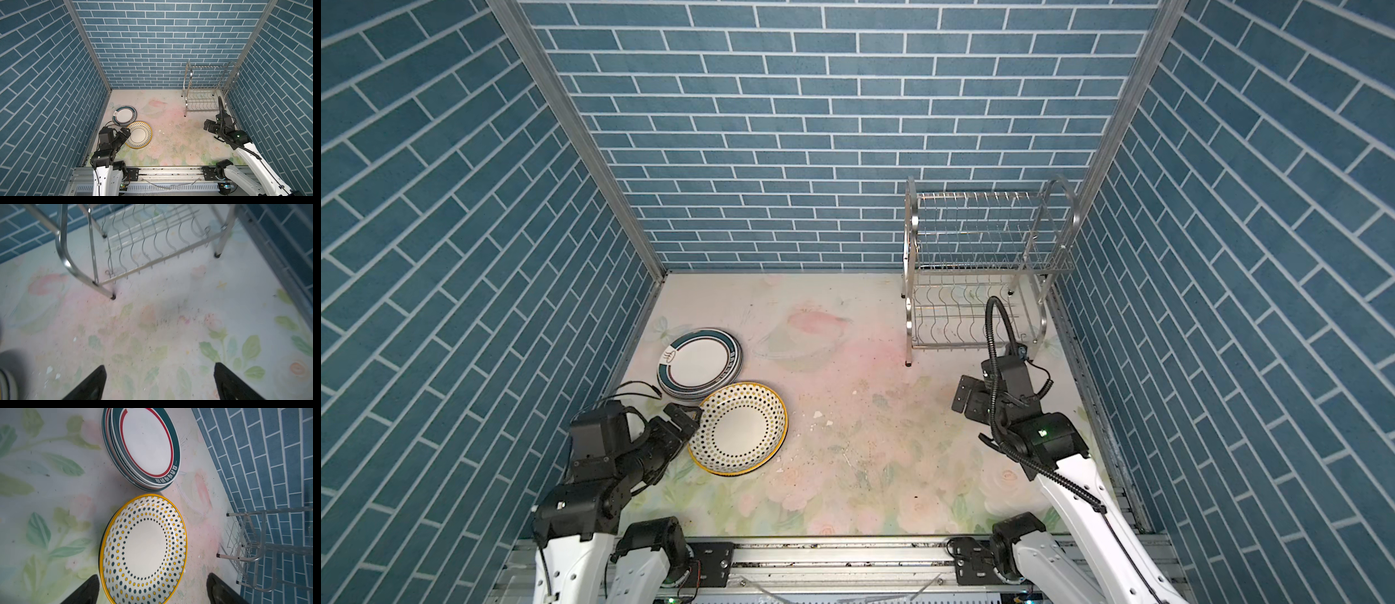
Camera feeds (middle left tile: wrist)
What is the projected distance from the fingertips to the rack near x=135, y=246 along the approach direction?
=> 33.9 cm
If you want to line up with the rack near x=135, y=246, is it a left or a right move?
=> left
